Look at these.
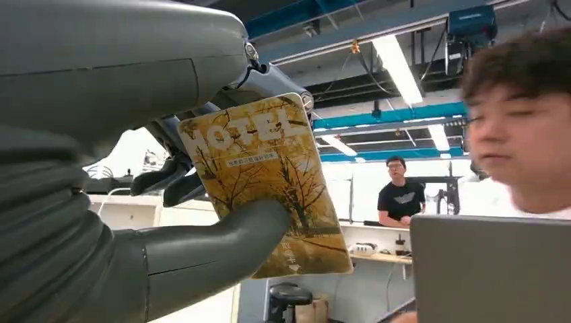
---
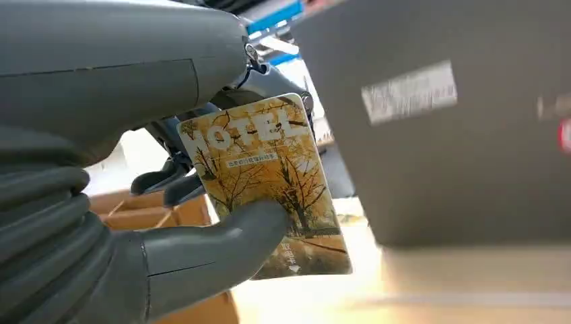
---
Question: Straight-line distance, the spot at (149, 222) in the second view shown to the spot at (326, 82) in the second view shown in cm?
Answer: 17.9 centimeters

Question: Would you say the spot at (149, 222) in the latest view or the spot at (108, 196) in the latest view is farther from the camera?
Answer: the spot at (108, 196) in the latest view

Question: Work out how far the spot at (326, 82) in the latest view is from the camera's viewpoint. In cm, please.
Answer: 23.0 centimeters

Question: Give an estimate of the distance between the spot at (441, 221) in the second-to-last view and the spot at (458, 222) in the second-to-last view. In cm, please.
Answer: 0.8 centimeters

